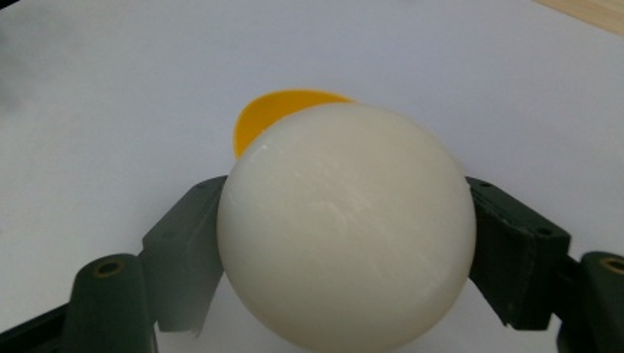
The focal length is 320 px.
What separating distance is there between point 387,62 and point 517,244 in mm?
211

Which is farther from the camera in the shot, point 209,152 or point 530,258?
point 209,152

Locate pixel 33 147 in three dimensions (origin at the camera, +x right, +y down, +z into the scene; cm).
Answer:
(-22.4, -2.3, 25.5)

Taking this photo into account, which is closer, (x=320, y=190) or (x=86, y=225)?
(x=320, y=190)

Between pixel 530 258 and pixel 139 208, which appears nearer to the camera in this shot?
pixel 530 258

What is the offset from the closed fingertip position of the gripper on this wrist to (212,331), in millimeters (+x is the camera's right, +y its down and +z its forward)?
(-64, 80, 65)

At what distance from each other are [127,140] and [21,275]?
11.1 cm

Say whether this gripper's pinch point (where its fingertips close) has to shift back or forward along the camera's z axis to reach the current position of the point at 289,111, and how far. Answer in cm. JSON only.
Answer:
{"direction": "forward", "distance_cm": 7.1}

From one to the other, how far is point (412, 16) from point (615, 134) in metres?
0.169

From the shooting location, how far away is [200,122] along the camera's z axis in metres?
0.247

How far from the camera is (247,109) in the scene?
17.7 centimetres

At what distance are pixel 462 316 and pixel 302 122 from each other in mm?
149

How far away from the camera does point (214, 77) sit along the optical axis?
0.878 ft

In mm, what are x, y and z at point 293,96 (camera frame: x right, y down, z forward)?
(-10, -45, 179)

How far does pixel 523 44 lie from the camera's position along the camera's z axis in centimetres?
24.5

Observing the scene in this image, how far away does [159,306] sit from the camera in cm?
6.8

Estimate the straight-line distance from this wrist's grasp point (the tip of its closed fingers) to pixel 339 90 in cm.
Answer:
15.2

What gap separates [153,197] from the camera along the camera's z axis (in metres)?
0.222

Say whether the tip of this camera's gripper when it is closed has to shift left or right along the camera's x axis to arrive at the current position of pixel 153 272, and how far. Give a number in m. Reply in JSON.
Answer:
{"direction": "left", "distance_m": 0.042}

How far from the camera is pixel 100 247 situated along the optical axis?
0.685ft

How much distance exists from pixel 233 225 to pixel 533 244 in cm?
6.6

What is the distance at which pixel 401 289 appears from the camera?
2.62 inches

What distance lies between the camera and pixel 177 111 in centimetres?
25.5

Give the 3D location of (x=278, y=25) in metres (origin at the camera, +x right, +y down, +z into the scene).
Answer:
(-0.029, -0.136, 0.288)
